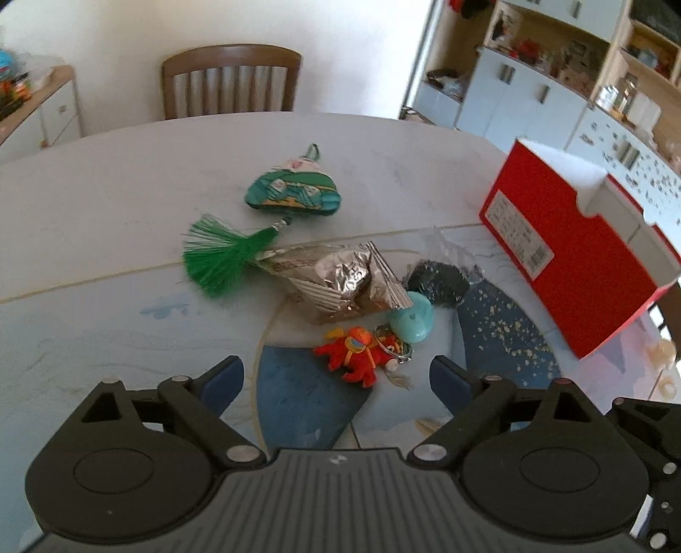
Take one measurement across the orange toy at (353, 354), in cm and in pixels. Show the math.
Actual size ≈ 4.0 cm
Opposite edges: (332, 332), (376, 378)
Apparent size = √((376 - 332)² + (378 - 332)²) = 64 px
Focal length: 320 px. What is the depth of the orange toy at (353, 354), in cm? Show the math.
Distance from the camera = focal length · actual size / apparent size = 320 · 4.0 / 64 = 20.0 cm
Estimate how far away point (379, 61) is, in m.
1.044
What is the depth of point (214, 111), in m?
0.918
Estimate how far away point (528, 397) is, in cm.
8.1
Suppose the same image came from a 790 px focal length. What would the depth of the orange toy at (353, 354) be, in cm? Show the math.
Distance from the camera = focal length · actual size / apparent size = 790 · 4.0 / 64 = 49.4 cm
